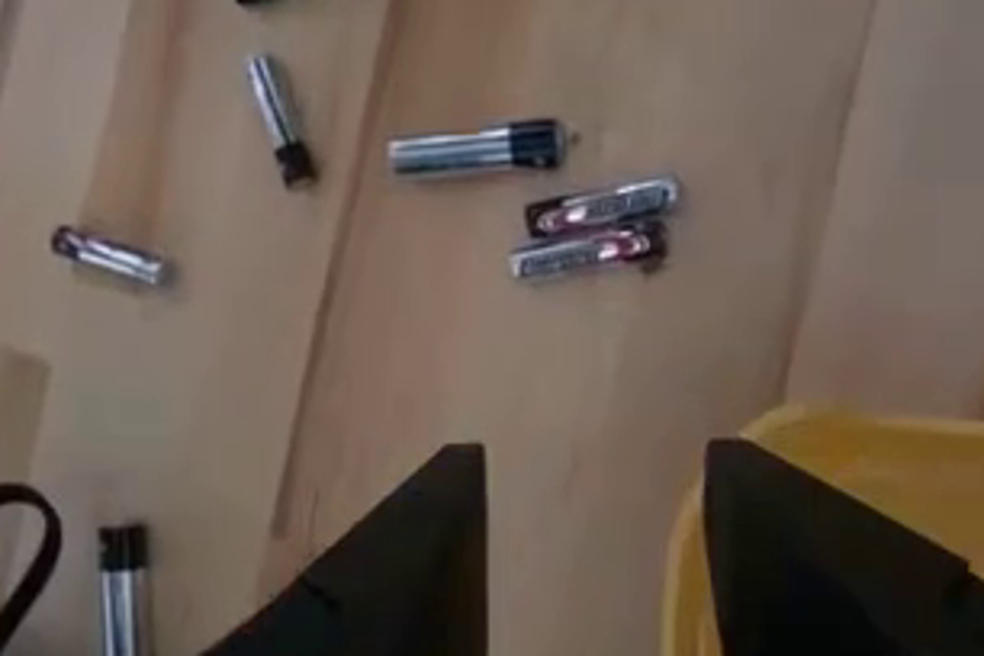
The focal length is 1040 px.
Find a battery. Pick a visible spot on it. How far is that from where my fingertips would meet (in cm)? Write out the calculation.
Where the fingertips would meet: pixel (582, 493), depth ≈ 11.0 cm
Battery: pixel (525, 143), depth ≈ 28.9 cm
Forward = object depth - fingertip depth = 28.9 - 11.0 = 17.9 cm
Right of the fingertips ≈ 0.1 cm
Down from the fingertips ≈ -6.6 cm
Distance = sqrt(forward^2 + right^2 + down^2) = sqrt(17.9^2 + 0.1^2 + (-6.6)^2) = 19.1 cm
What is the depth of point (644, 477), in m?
0.287
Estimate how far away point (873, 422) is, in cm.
25.6
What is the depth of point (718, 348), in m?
0.282
